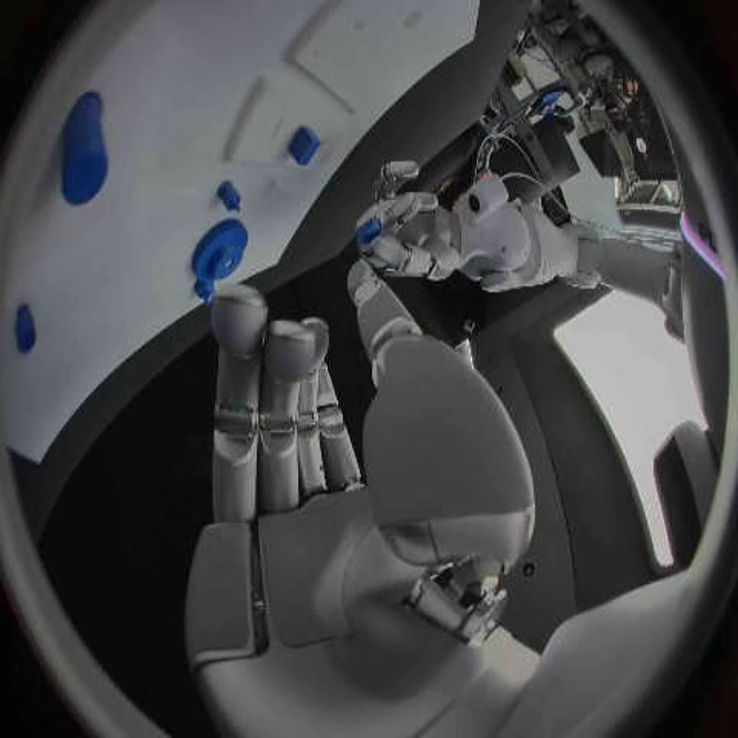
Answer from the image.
Input: Distance of the disc at pixel x=219, y=251 from the lens?
Options: 1.4 centimeters | 3.2 centimeters | 15.2 centimeters | 6.9 centimeters
Output: 15.2 centimeters
Input: Let me know the depth of the surface at x=352, y=369.
Options: 119.8 centimeters | 243.6 centimeters
Output: 119.8 centimeters
Input: the camera and the surface at x=351, y=363 less than 90 centimeters apart?
Options: Yes | No
Output: No
Input: In this picture, how far from the camera is the surface at x=219, y=225?
Options: 14.0 centimeters | 3.9 centimeters | 7.4 centimeters
Output: 14.0 centimeters
